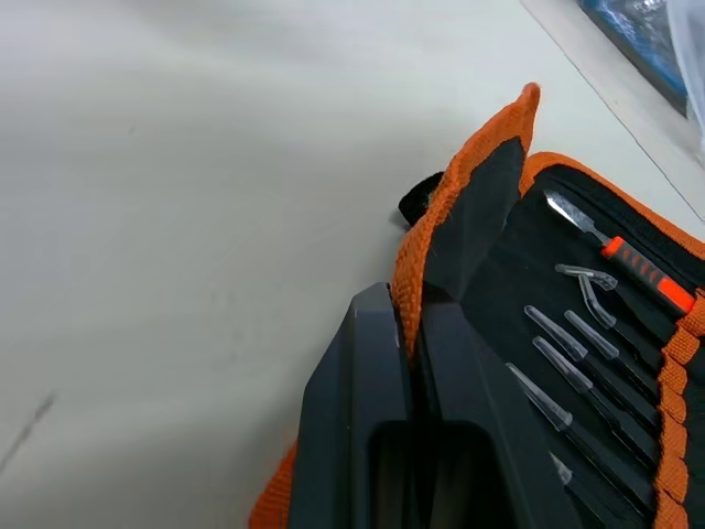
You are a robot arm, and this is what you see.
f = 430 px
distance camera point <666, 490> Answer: From the viewpoint of this photo, point <666, 490> is 12.9 cm away.
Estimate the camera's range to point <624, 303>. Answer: From the lens, point <624, 303> is about 17.2 cm away.
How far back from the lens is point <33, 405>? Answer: Point <33, 405> sits 8.4 cm from the camera.
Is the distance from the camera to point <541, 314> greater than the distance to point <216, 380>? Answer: yes
